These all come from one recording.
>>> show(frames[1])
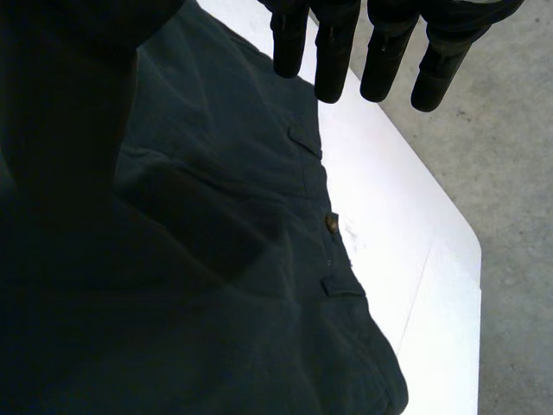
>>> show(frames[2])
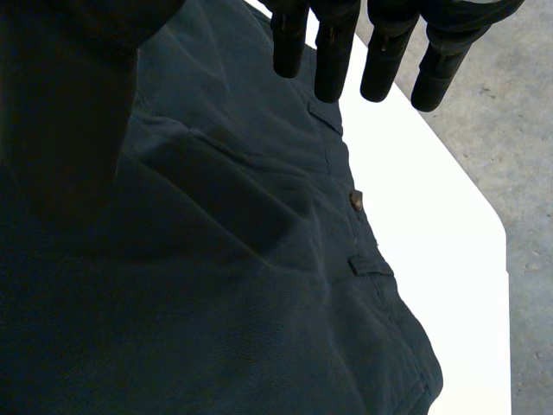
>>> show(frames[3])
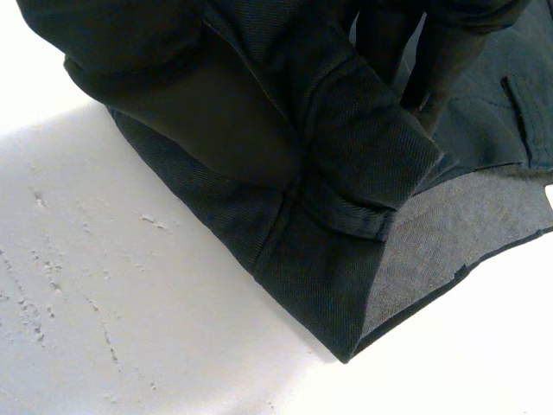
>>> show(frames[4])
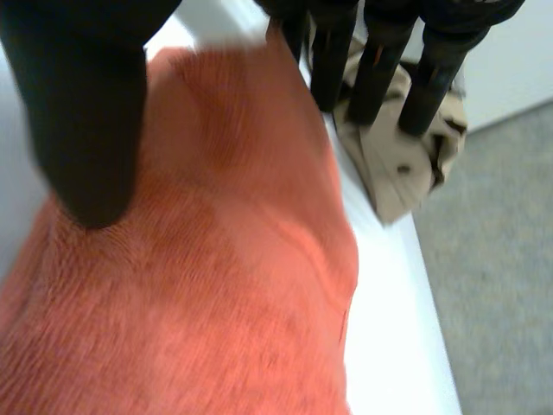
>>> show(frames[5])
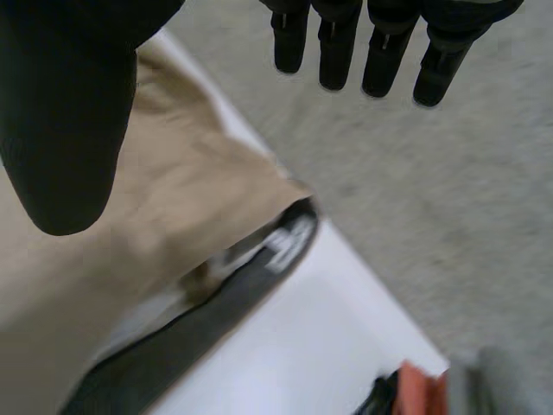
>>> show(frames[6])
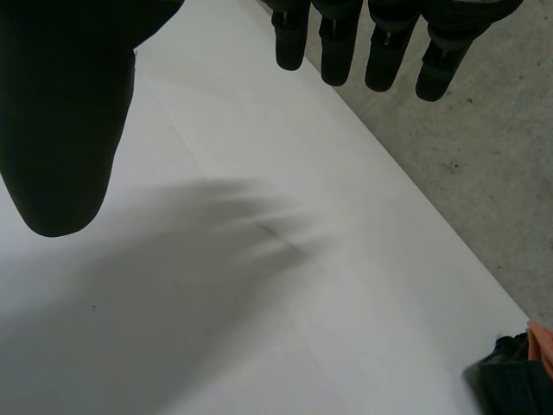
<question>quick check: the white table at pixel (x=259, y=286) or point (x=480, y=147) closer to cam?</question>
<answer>the white table at pixel (x=259, y=286)</answer>
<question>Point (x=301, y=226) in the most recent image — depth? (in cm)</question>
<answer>~27.8 centimeters</answer>
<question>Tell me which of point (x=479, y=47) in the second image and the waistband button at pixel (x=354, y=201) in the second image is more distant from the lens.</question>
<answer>point (x=479, y=47) in the second image</answer>
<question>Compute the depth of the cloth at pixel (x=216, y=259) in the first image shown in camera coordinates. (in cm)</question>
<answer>~18.9 centimeters</answer>
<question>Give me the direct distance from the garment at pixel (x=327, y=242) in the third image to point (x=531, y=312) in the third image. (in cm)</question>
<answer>~13.9 centimeters</answer>
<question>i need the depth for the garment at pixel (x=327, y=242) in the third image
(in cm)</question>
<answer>~9.9 centimeters</answer>
